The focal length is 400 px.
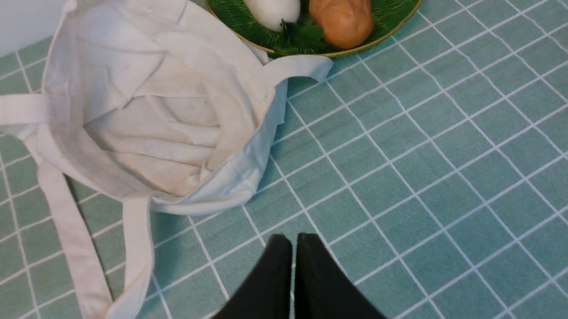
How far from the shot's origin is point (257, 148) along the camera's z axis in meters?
0.340

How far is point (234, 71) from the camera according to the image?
0.374 meters

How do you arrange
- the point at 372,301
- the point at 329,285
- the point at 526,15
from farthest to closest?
the point at 526,15
the point at 372,301
the point at 329,285

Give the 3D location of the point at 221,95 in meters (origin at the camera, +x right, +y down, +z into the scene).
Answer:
(-0.063, -0.068, 0.389)

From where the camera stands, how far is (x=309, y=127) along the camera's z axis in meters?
0.400

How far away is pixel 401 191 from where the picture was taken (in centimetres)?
36.3

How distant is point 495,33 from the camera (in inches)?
17.25

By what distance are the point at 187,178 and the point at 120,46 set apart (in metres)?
0.166

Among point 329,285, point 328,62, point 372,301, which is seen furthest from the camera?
point 328,62

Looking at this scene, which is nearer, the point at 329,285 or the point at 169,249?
the point at 329,285

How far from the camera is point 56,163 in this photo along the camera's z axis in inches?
13.38

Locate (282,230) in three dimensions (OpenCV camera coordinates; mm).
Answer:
(-3, 58, 353)

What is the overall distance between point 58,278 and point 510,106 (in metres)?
0.445

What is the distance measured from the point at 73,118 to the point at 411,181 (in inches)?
12.24

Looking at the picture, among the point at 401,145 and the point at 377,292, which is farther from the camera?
the point at 401,145

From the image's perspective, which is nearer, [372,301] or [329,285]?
[329,285]

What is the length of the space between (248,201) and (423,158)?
16.8cm

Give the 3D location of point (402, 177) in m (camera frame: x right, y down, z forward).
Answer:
(0.107, 0.012, 0.369)

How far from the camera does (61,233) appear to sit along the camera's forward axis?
1.185ft

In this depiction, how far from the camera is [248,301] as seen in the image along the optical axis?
7.9 centimetres

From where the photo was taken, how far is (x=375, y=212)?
0.355m

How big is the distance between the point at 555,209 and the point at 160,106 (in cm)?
38.2

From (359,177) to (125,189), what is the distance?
0.207 metres
